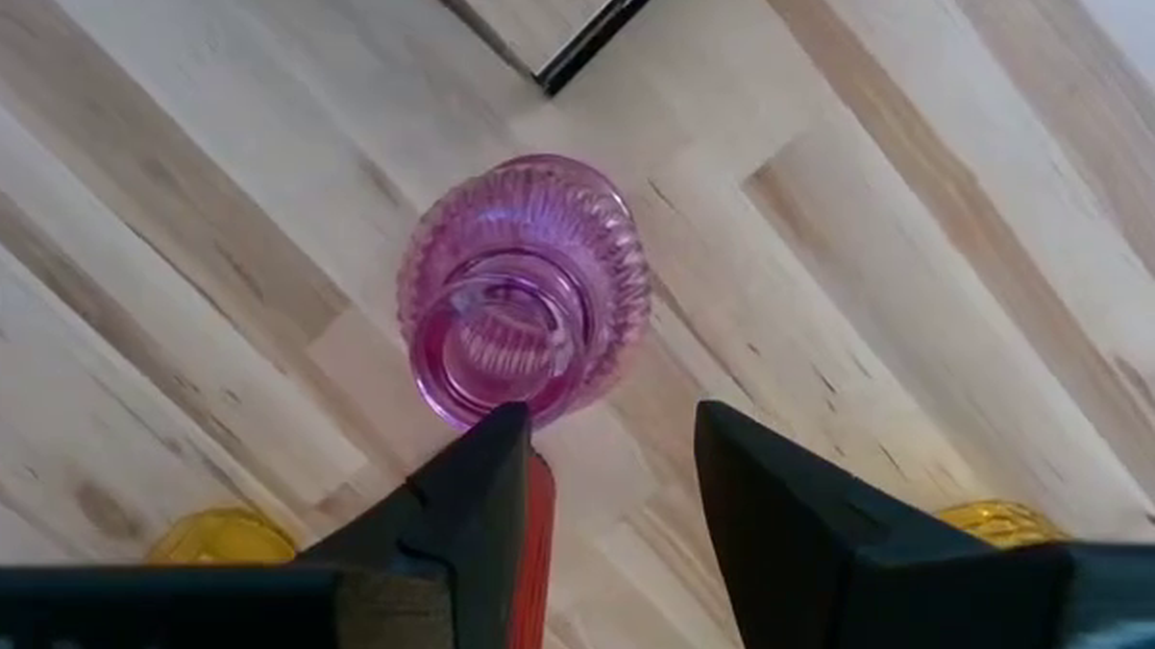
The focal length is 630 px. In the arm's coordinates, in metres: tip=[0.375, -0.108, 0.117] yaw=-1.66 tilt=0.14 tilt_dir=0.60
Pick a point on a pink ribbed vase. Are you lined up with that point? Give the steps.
Pink ribbed vase: pixel (525, 292)
Spot straight below the gripper: (614, 384)
Offset right in the image ≈ -0.018 m
Offset up in the image ≈ 0.019 m
Image right, in the arm's axes = (cos(yaw), sin(yaw)) = (cos(-1.66), sin(-1.66)) = (-0.089, -0.996)
Image up, in the arm's axes = (-sin(yaw), cos(yaw)) = (0.996, -0.089)
Move = offset right × image right + offset up × image up = -0.018 × (-0.089, -0.996) + 0.019 × (0.996, -0.089) = (0.021, 0.016) m
Goal = tip + move = (0.375, -0.108) + (0.021, 0.016) = (0.396, -0.092) m
Distance to move = √(0.021² + 0.016²) = 0.026 m
Lined up (within 0.02 m)? 0.026 ≥ 0.02, so no
